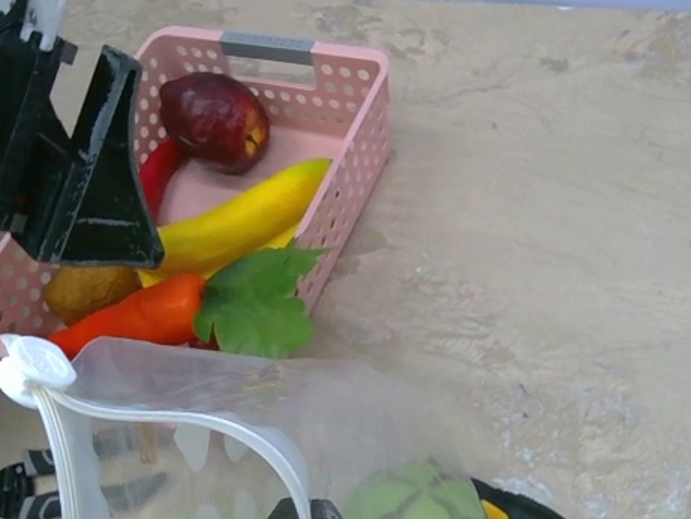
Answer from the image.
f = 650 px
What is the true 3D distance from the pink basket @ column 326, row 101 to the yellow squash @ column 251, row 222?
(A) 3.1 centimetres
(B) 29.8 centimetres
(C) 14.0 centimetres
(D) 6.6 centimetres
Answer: (C)
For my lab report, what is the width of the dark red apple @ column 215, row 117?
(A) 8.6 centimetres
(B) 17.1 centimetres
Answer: (A)
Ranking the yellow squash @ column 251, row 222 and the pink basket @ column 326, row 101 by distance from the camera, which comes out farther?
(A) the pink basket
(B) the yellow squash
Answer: (A)
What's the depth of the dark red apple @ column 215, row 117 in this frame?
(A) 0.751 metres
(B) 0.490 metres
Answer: (B)
